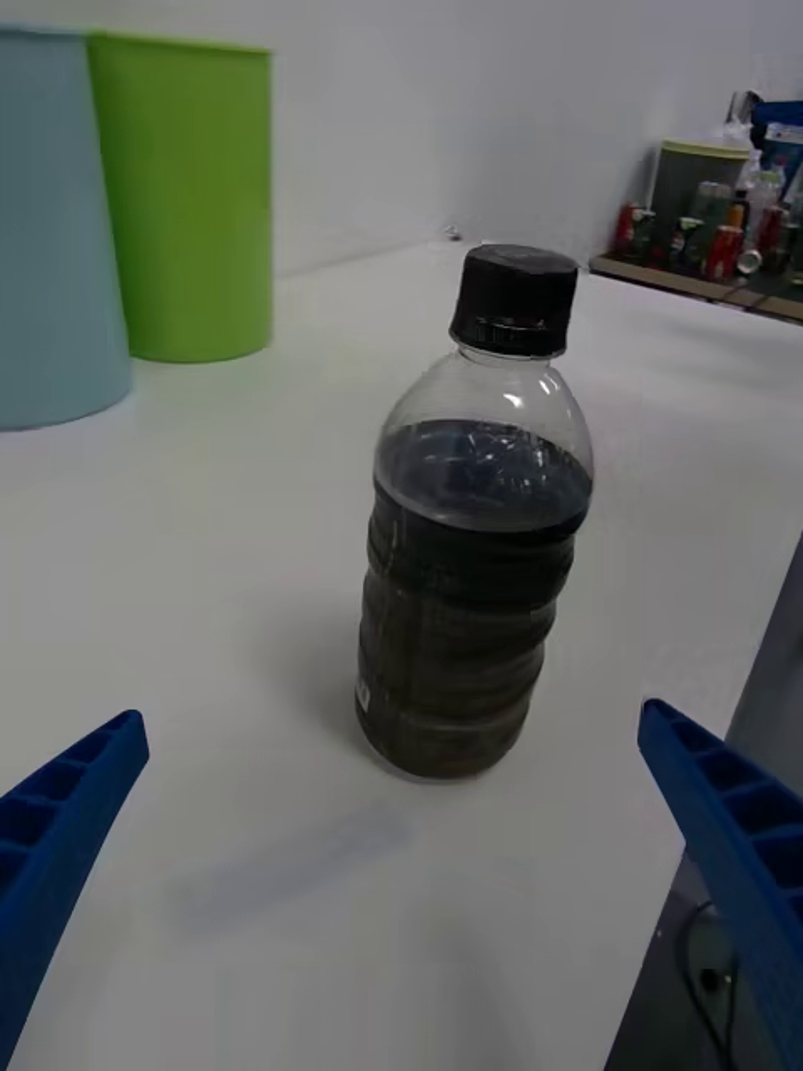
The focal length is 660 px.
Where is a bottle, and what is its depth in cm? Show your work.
Pixel: (474, 553)
Endpoints: (374, 503), (582, 521)
Span in pixels = √((582 − 374)² + (521 − 503)²) = 209 px
Real span ≈ 6.3 cm
Distance = focal length × real span ÷ span in pixels = 660 × 6.3 ÷ 209 = 19.9 cm
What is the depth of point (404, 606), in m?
0.207
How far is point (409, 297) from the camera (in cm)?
75.3
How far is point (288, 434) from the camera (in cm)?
46.5
